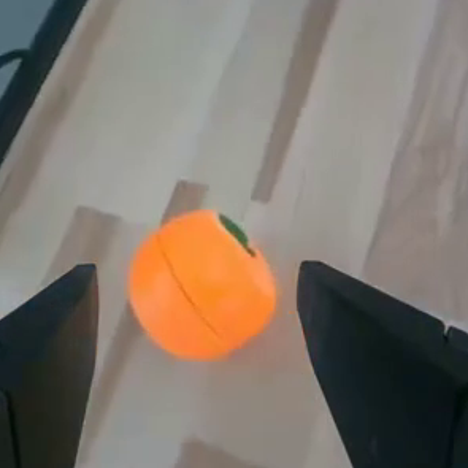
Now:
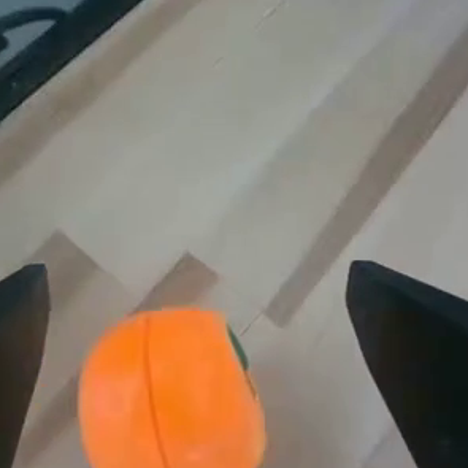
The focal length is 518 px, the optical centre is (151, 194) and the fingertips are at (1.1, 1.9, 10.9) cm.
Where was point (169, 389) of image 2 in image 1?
[189, 271]
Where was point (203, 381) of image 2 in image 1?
[211, 258]
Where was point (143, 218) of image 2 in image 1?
[137, 170]
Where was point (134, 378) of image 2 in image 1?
[162, 273]
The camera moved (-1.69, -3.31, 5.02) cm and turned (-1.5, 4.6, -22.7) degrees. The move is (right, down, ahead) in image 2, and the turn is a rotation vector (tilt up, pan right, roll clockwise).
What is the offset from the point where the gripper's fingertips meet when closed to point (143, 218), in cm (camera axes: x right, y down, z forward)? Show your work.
Same point in image 1: (137, 170)
Lens distortion: small
Without the rotation = (137, 170) rotated by (1.5, -4.6, 22.7) degrees = (109, 145)
Disparity in y = 145 - 218 = -73 px
Pixels from centre = 145 - 194 = -49 px
Depth = (focal length * move down - pixels from centre * move ahead) / disparity = (518 * (-3.31) - (-49) * 5.02) / (-73) = (-1714.58 - (-245.98)) / (-73) = -1468.6 / (-73) = 20.1 cm
Right of the camera = (x - centre x) * depth / focal length = (143 - 151) * 20.1 / 518 = -0.3 cm
Down from the camera = (y - centre y) * depth / focal length = (218 - 194) * 20.1 / 518 = 0.9 cm
Offset = (right, down, depth) - fingertips = (-0.3, 0.9, 20.1) - (1.1, 1.9, 10.9) = (-1.4, -1.0, 9.2) cm
Is that point where the fingertips would close? no
